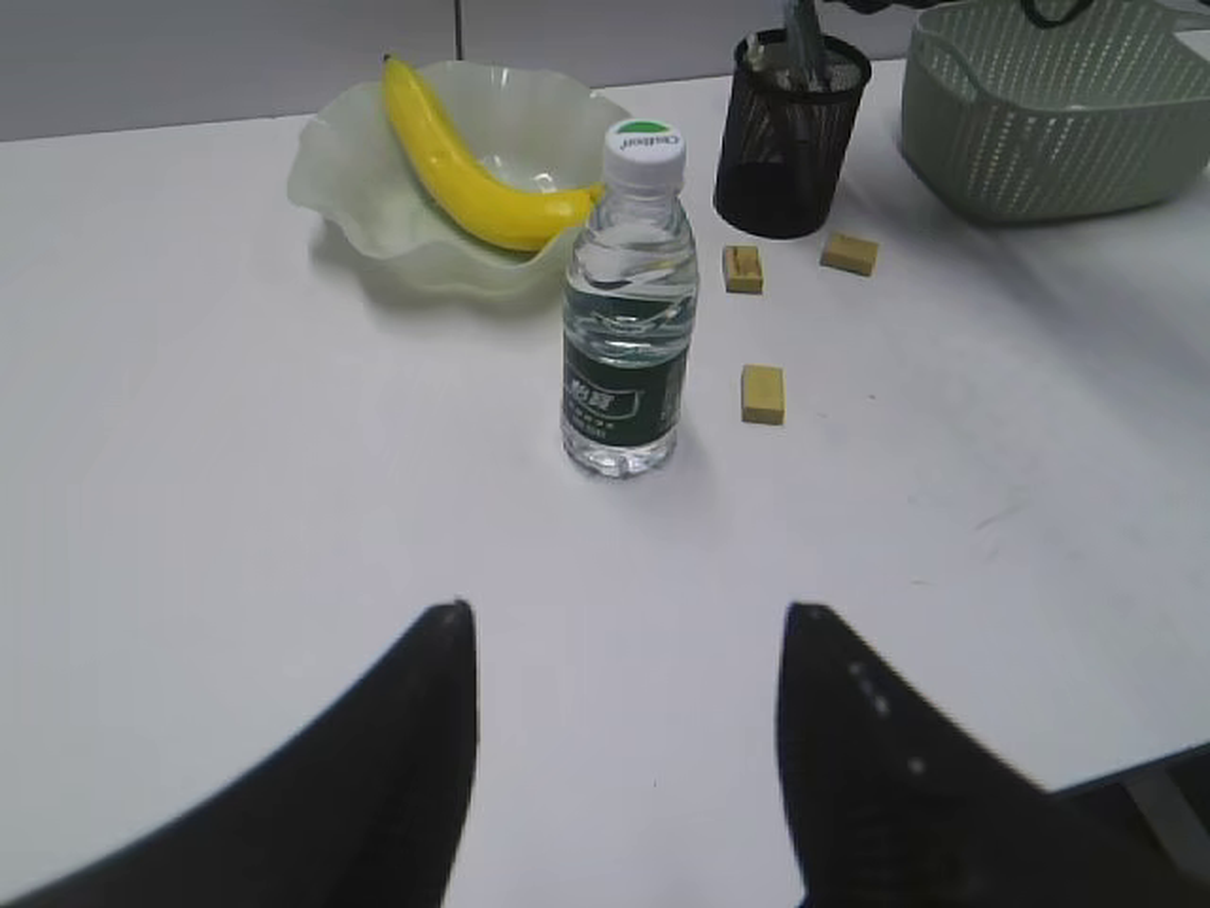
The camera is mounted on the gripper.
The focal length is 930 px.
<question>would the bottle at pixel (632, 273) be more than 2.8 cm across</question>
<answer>Yes.</answer>
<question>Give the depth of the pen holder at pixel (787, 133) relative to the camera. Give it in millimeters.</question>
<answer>Estimated at 549 mm.</answer>
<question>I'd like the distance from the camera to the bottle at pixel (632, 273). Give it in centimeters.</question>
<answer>37.0 cm from the camera.</answer>
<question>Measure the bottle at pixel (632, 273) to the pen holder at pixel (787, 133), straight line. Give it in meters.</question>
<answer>roughly 0.231 m</answer>
